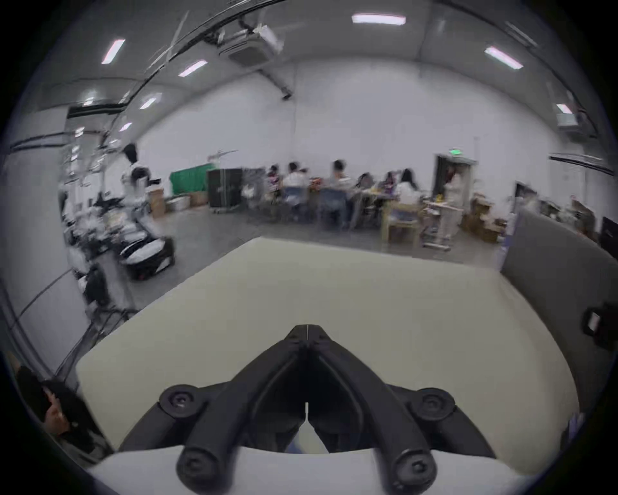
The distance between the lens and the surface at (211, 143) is 571.7 cm.
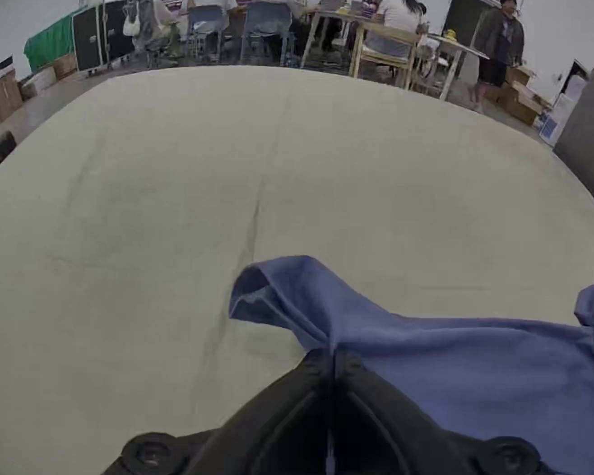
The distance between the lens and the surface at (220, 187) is 32.2 cm.
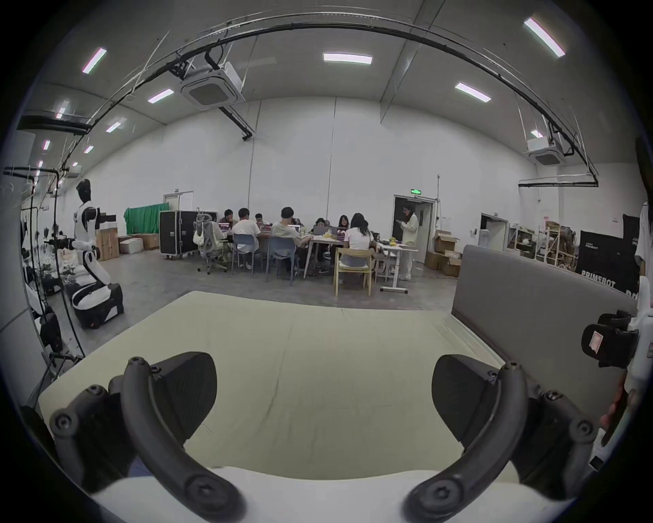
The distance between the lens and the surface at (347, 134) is 524.9 cm.
